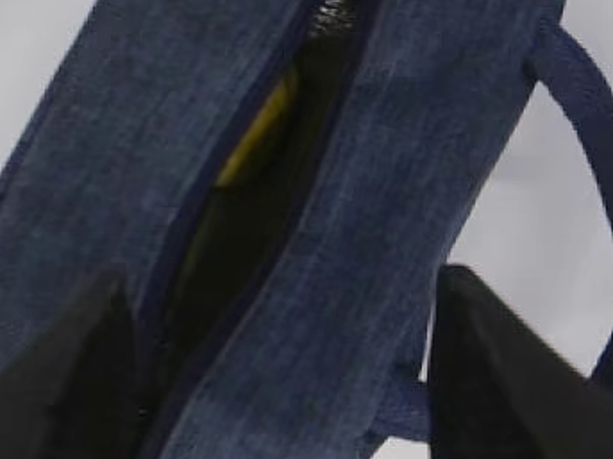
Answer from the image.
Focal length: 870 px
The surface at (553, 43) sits 24 centimetres from the camera.
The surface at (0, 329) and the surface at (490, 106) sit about 14 centimetres from each other.
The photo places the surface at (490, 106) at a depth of 24 centimetres.
